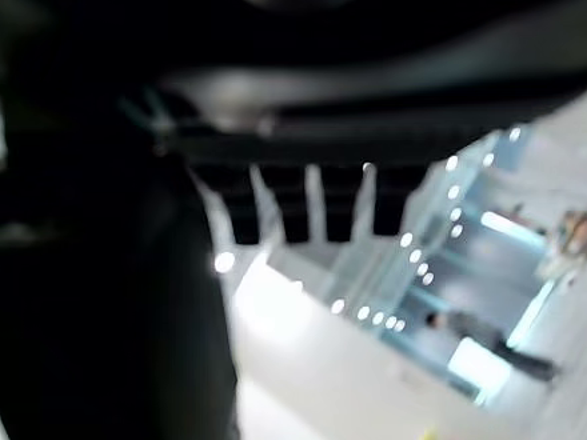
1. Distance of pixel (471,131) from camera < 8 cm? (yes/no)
Yes
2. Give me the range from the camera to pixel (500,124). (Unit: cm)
6.0 cm
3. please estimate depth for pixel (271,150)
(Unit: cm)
6.9 cm
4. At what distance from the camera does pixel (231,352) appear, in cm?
7.7 cm
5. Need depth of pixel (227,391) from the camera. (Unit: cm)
7.4 cm
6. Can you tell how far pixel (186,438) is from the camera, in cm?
6.6 cm
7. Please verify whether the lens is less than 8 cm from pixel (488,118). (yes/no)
Yes
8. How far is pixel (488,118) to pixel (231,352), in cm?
6.0 cm
